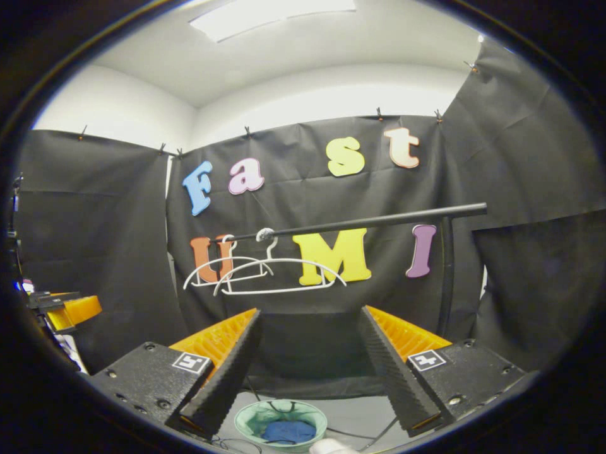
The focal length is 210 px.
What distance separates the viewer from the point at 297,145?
1072mm

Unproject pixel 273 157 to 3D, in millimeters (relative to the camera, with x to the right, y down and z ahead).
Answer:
(-171, -445, 1083)

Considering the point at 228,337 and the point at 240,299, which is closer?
the point at 228,337

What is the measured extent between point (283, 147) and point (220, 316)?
118.3 centimetres

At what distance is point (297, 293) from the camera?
937mm

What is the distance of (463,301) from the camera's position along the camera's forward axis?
2.428ft

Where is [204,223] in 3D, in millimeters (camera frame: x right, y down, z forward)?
(-582, -26, 1097)

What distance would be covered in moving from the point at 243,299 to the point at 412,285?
34.17 inches

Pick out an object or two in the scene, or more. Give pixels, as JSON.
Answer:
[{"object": "blue clothes", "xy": [288, 431]}]

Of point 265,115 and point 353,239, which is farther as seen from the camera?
point 265,115

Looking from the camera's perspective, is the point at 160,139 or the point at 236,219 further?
the point at 160,139

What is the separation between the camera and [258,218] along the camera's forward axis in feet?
3.395

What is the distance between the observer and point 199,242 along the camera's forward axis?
107.5 cm

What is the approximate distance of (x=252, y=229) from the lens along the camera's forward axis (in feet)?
3.369

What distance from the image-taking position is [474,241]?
74.4 centimetres

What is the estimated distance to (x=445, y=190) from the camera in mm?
891

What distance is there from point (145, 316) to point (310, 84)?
233.3 centimetres

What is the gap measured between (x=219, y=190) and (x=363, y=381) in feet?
5.076
